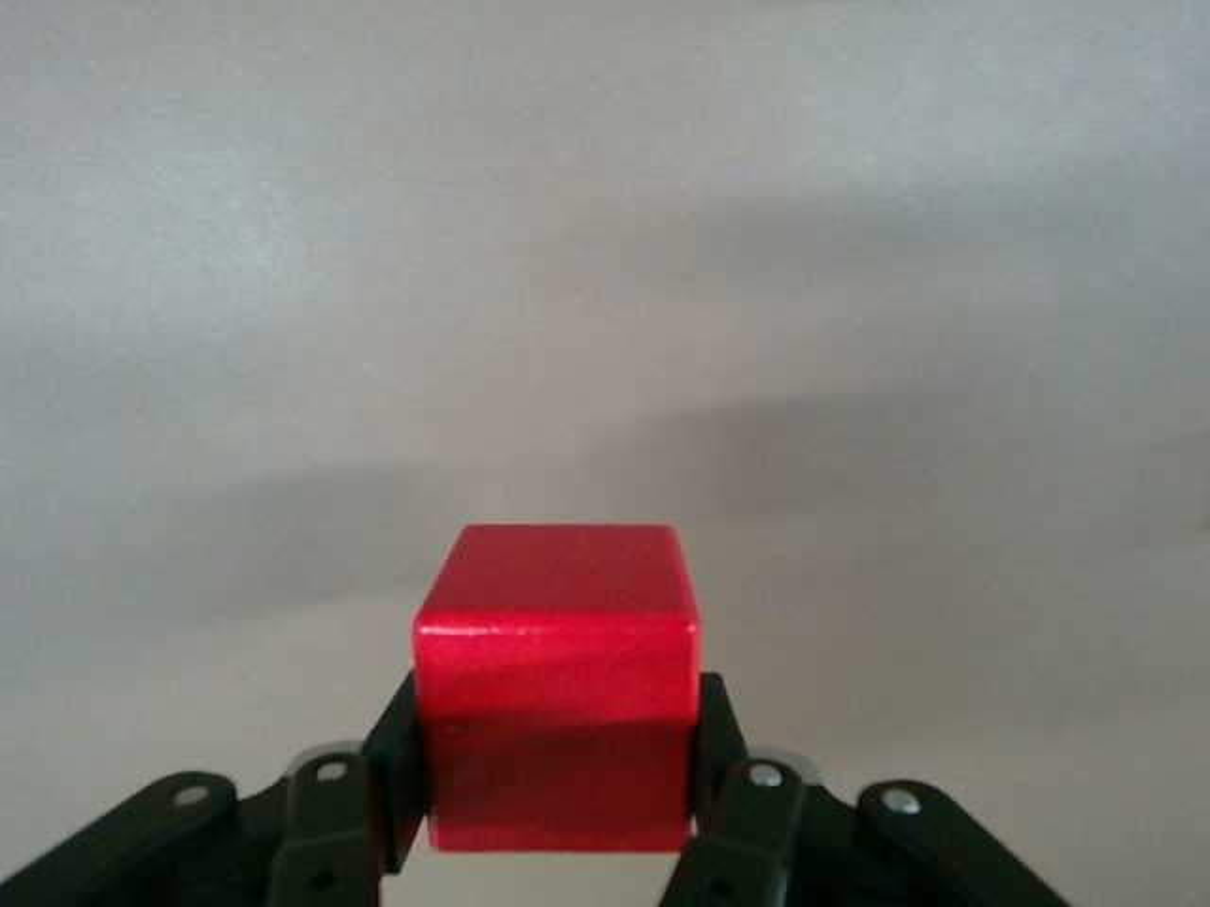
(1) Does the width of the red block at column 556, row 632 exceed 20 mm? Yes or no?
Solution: Yes.
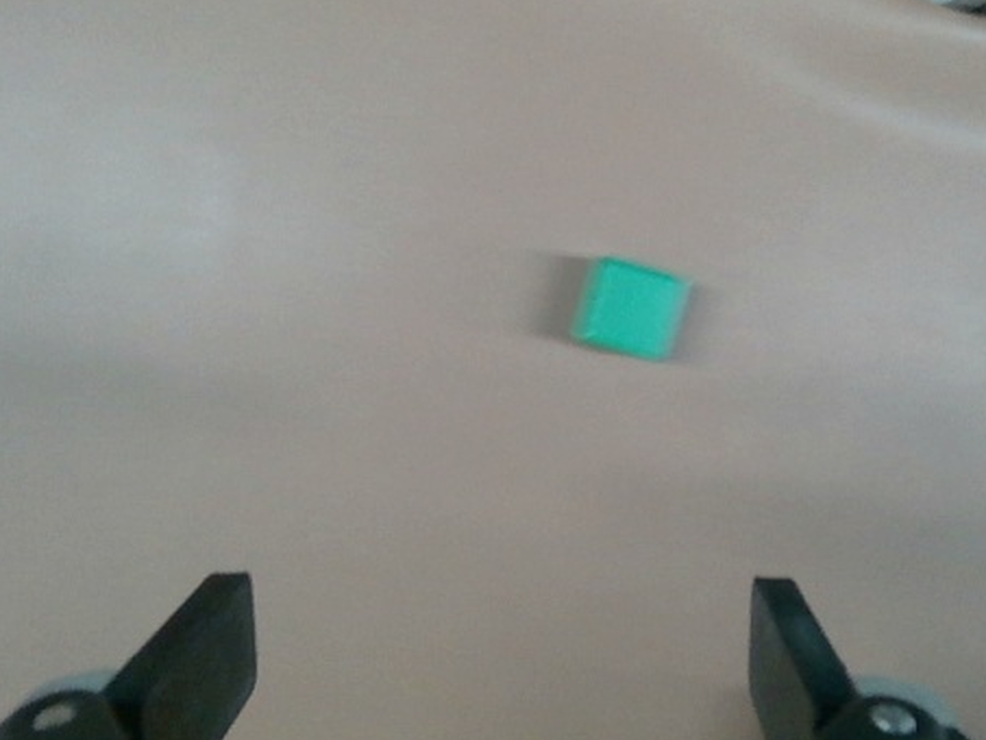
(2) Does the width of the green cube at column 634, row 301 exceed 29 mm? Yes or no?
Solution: Yes.
